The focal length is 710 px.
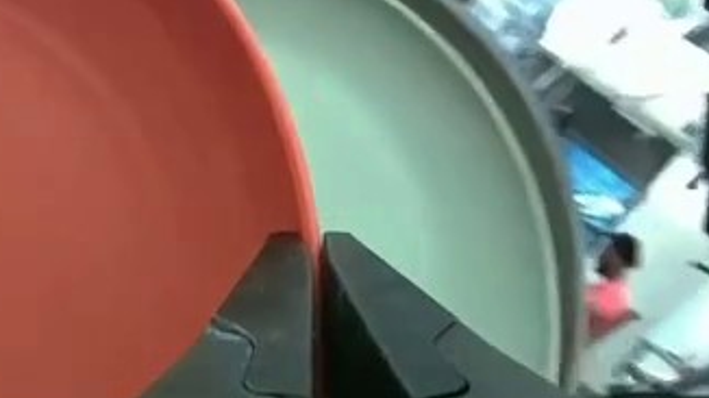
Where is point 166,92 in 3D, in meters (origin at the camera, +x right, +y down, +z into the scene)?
(-0.037, -0.021, 0.134)

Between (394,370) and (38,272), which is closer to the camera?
(394,370)

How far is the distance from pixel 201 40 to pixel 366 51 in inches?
5.11

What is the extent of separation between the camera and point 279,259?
95 millimetres

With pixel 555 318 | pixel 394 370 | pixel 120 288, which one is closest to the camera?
pixel 394 370

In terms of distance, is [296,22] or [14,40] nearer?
[14,40]

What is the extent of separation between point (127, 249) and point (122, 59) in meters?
0.04

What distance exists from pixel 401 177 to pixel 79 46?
0.13 m

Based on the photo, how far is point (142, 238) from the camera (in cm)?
13.6

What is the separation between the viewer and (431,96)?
24.8 centimetres

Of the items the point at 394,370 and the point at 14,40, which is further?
the point at 14,40

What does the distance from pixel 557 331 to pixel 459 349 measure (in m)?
0.16

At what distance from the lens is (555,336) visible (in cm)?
22.6

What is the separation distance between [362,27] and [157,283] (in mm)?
149

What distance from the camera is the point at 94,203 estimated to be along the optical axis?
137mm

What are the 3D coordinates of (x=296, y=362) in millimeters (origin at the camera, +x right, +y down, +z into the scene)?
(-6, 15, 68)

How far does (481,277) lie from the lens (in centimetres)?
23.3

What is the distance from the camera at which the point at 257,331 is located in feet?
0.24

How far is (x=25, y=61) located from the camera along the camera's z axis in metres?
0.14

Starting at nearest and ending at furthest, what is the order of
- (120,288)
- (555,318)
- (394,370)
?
(394,370)
(120,288)
(555,318)

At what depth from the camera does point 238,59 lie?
4.92 inches

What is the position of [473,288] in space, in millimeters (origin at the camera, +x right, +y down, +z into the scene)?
(36, 28, 232)

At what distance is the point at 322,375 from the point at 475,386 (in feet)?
0.10
